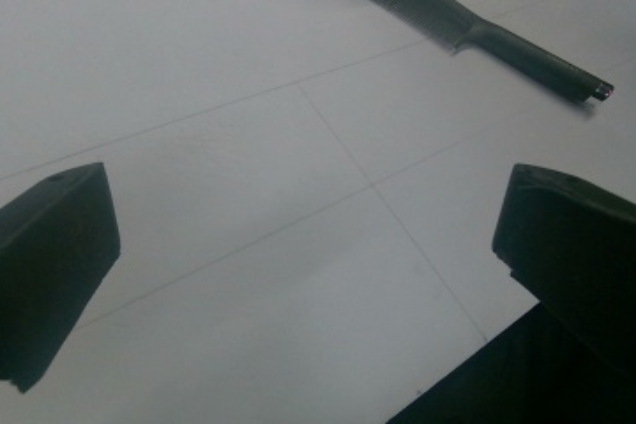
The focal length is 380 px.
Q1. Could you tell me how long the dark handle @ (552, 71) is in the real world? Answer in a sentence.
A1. The length of the dark handle @ (552, 71) is about 11 cm.

